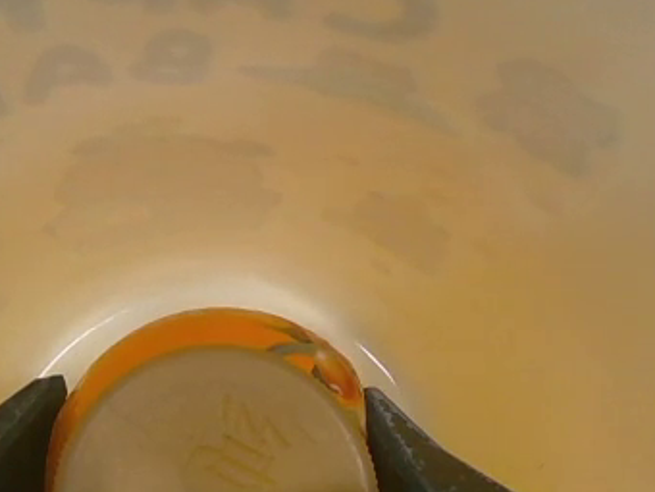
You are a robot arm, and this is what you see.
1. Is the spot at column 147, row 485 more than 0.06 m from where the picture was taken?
Yes.
